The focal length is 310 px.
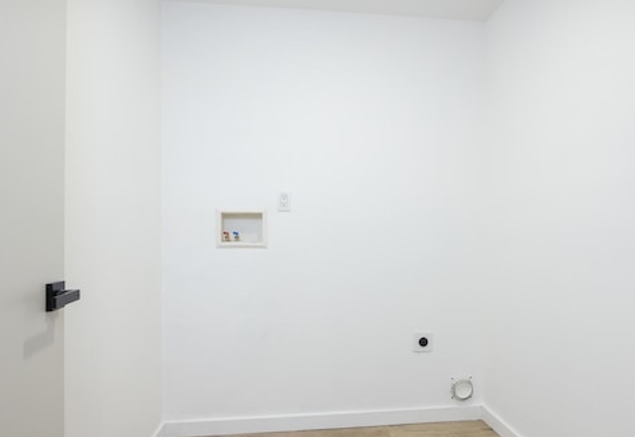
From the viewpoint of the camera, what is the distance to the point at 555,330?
147cm

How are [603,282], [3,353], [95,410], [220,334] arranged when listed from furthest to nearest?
1. [220,334]
2. [603,282]
3. [95,410]
4. [3,353]

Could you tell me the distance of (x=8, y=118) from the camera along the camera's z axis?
2.26 ft

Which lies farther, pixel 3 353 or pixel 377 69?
pixel 377 69

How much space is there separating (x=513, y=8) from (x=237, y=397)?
2.66m

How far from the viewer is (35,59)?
79cm

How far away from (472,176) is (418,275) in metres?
0.70

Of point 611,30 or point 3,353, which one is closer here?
point 3,353

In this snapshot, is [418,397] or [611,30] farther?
[418,397]

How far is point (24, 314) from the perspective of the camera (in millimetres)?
715

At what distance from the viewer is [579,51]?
1.46 metres

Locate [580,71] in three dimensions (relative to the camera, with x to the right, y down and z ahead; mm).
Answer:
(1099, -606, 1446)

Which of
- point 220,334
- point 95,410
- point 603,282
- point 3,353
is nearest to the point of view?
point 3,353

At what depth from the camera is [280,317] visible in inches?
70.5

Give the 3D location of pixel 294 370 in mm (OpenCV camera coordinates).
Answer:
(-148, 909, 1772)

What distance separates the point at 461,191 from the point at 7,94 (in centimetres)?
207

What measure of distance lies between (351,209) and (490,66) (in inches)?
48.0

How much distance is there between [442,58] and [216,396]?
2436 millimetres

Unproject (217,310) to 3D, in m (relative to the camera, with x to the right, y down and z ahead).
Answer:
(-0.59, 0.54, 1.74)

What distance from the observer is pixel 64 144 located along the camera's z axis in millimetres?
939

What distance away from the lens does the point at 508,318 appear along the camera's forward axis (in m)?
1.78

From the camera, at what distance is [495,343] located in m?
1.87

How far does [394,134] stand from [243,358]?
1.61 meters
